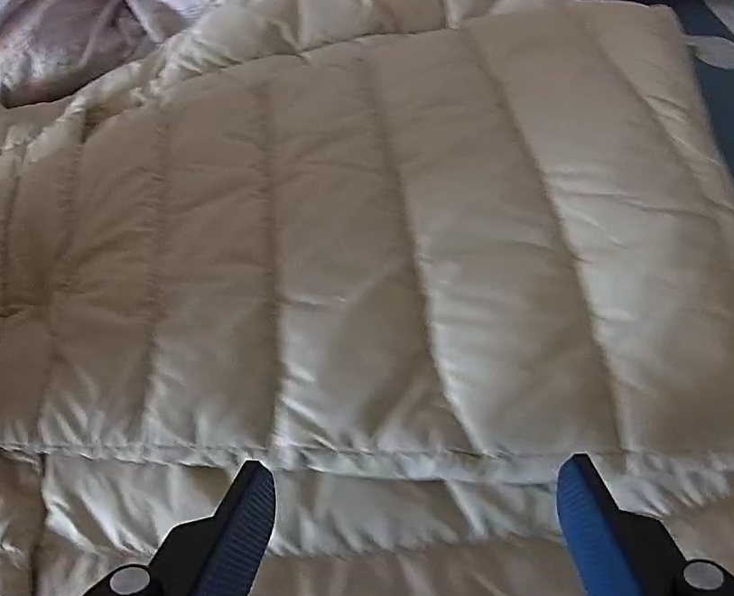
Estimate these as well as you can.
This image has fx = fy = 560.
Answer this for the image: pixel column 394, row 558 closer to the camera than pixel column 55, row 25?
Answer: yes
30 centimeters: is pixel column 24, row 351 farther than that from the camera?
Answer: no
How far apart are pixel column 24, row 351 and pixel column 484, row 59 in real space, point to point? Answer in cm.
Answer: The distance of pixel column 24, row 351 from pixel column 484, row 59 is about 21.3 centimeters.
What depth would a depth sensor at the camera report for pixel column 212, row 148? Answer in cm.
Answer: Along the camera's viewing axis, pixel column 212, row 148 is 21.2 centimeters out.
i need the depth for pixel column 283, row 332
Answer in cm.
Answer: By my estimate, pixel column 283, row 332 is 15.6 centimeters from the camera.
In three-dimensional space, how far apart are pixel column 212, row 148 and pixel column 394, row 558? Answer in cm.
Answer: Measured in 3D, the distance from pixel column 212, row 148 to pixel column 394, row 558 is 16.5 centimeters.
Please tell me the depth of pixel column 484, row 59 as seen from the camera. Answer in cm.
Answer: Pixel column 484, row 59 lies at roughly 19.7 centimeters from the camera.
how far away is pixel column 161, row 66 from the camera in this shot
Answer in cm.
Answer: The range from the camera to pixel column 161, row 66 is 27.3 centimeters.
